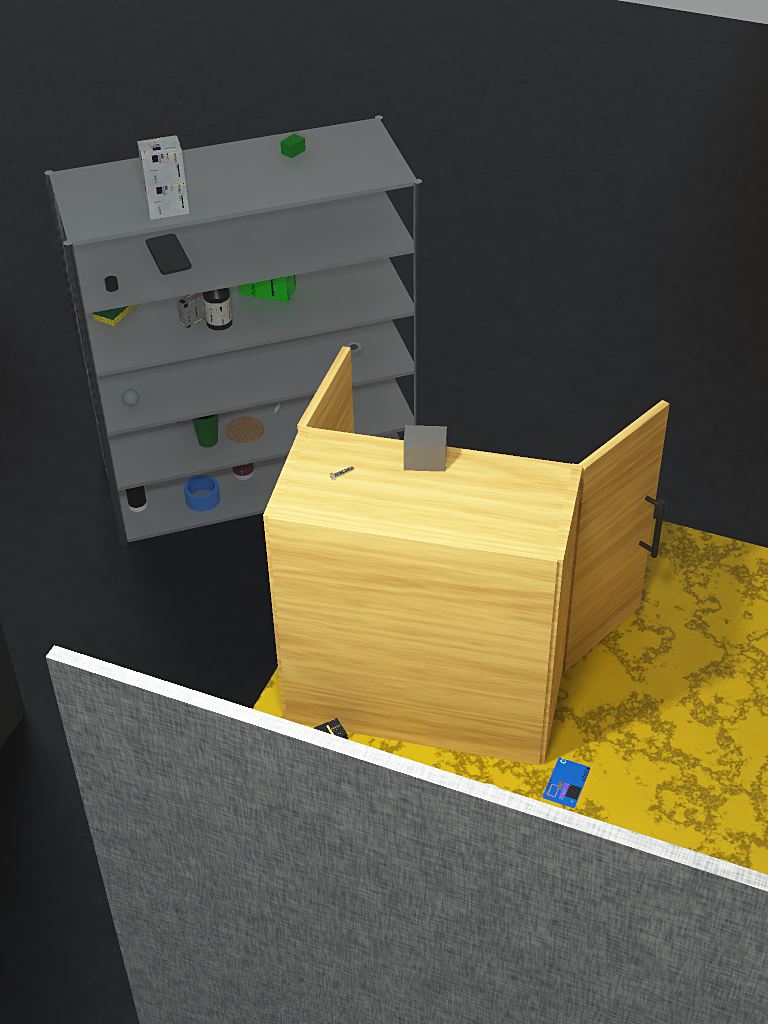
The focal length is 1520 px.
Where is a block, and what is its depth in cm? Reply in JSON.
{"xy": [425, 448], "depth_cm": 224.0}
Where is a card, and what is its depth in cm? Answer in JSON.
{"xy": [566, 782], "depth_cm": 242.4}
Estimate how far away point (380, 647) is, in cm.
234.1
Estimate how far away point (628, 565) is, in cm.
256.8
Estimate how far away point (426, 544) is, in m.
2.165
